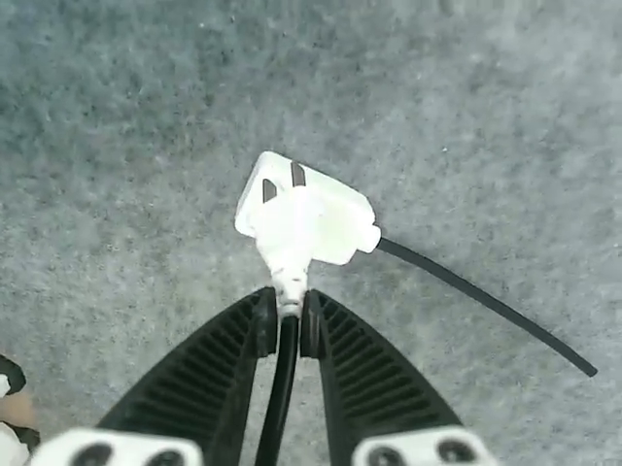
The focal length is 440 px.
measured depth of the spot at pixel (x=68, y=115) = 169 mm
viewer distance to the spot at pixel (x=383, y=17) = 153 mm
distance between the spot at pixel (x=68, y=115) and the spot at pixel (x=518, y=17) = 169 mm
